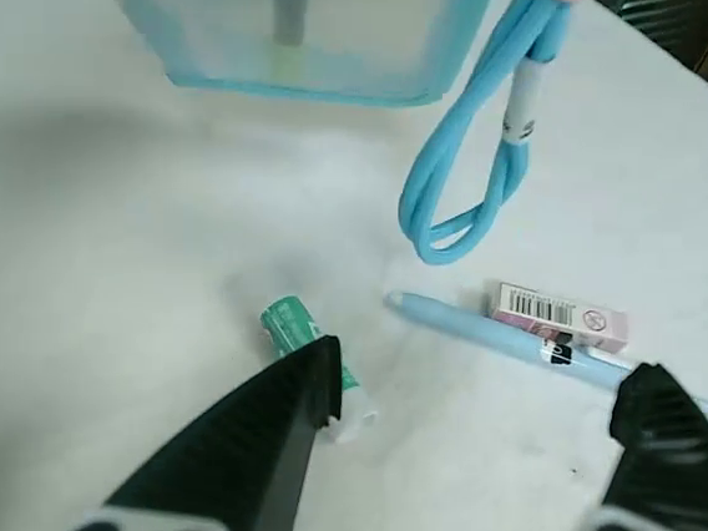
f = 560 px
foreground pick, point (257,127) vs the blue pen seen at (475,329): blue pen seen at (475,329)
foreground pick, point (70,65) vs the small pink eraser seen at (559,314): small pink eraser seen at (559,314)
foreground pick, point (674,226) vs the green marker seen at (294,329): green marker seen at (294,329)
